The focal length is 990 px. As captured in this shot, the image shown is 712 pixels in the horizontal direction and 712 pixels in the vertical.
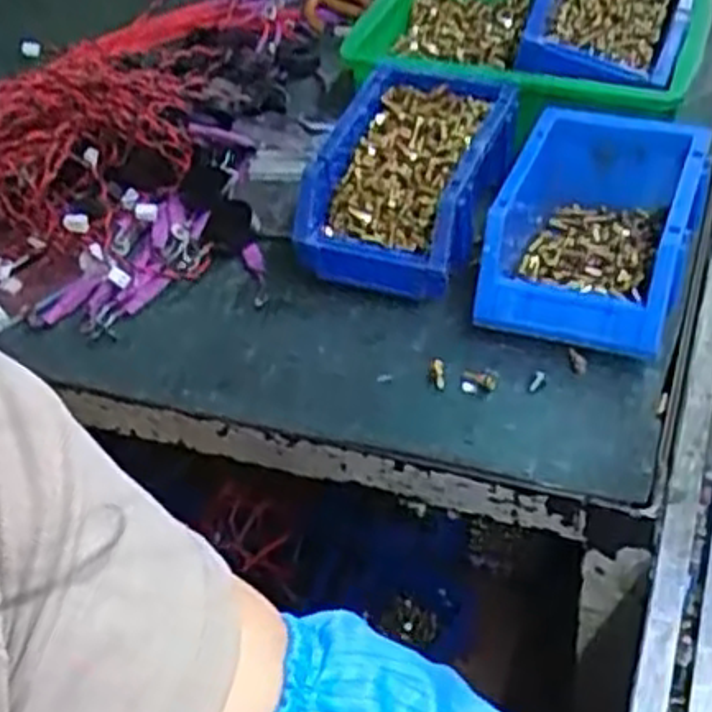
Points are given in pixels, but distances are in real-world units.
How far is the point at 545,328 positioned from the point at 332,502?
0.448 metres

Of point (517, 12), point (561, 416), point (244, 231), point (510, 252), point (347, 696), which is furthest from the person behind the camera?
point (517, 12)

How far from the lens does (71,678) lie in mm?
249

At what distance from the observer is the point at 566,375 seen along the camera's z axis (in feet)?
1.842

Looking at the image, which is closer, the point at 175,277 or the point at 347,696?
the point at 347,696

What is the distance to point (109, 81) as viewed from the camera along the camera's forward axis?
736mm

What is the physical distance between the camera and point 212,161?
715 millimetres

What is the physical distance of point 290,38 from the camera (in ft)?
2.781

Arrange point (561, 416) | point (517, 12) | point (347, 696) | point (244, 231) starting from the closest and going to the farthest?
1. point (347, 696)
2. point (561, 416)
3. point (244, 231)
4. point (517, 12)

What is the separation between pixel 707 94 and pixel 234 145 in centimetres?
37.8

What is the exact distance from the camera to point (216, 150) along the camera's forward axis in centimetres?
71.9

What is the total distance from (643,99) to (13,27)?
0.585 m

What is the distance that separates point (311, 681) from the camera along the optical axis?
11.34 inches

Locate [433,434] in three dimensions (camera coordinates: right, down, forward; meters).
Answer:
(0.042, 0.043, 0.541)

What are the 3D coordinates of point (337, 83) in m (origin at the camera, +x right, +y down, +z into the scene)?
(-0.014, -0.218, 0.783)

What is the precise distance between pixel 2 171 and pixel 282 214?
181 millimetres

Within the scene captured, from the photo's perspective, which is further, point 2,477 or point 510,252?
point 510,252

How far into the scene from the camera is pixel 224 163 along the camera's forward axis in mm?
717

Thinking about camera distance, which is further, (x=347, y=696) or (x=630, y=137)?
(x=630, y=137)

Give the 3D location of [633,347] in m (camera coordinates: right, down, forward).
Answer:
(0.154, -0.005, 0.539)

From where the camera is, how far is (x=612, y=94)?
2.089 ft

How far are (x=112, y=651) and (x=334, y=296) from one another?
397 millimetres

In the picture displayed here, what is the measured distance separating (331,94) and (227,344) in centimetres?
26.9
